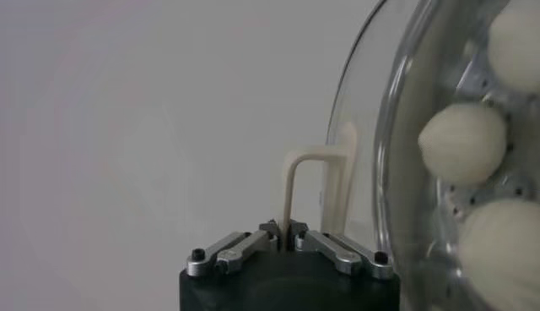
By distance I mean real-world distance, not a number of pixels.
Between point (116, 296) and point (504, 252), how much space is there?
645mm

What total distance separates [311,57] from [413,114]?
0.215 metres

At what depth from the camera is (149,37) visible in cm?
43.1

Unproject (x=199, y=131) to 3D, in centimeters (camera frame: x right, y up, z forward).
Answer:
(-12.2, 4.3, 47.2)

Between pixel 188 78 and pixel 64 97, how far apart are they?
0.210 metres

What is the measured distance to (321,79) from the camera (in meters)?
0.453

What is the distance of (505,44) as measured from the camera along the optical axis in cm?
16.3

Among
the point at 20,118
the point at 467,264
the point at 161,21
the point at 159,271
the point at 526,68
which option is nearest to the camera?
the point at 526,68

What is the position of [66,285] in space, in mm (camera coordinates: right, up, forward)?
(-415, -259, 556)

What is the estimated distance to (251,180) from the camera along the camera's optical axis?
499mm

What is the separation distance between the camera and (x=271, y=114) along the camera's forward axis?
46.7 cm

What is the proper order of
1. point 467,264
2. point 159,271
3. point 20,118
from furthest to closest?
point 159,271 > point 20,118 > point 467,264

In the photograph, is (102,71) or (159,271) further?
(159,271)

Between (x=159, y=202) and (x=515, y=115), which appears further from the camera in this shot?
(x=159, y=202)

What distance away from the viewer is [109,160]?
48.4 cm

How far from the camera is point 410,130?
11.13 inches

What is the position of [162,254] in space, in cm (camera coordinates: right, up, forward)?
(-21.2, -19.0, 53.7)

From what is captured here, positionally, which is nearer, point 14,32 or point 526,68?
point 526,68

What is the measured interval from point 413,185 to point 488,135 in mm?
97

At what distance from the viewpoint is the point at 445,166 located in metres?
0.231

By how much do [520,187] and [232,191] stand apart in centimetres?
39.6

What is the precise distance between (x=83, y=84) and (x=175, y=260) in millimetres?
353

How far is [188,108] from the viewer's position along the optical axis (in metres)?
0.461
